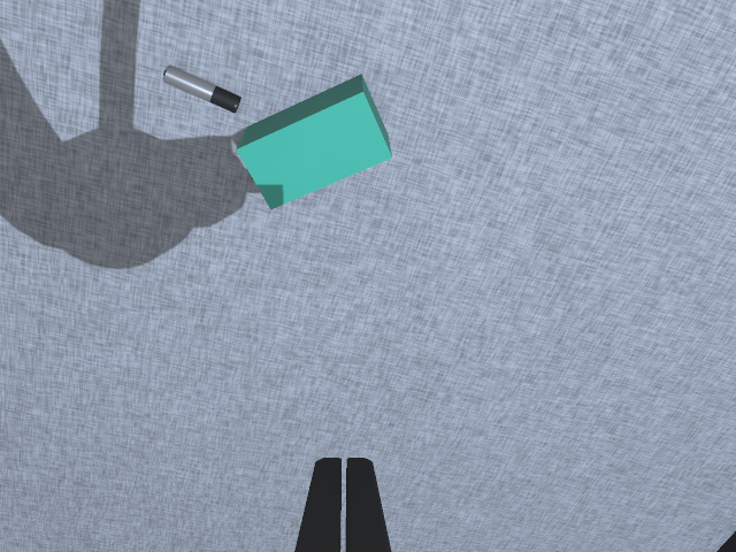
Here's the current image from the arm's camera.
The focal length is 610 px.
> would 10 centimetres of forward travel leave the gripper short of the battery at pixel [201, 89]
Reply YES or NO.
YES
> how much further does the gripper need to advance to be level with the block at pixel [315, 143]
around 25.9 centimetres
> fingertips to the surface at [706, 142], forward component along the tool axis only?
around 30.2 centimetres
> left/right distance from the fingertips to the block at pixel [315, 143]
left: 1.9 centimetres
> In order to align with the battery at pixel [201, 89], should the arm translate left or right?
left
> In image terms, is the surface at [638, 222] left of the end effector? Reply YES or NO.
NO
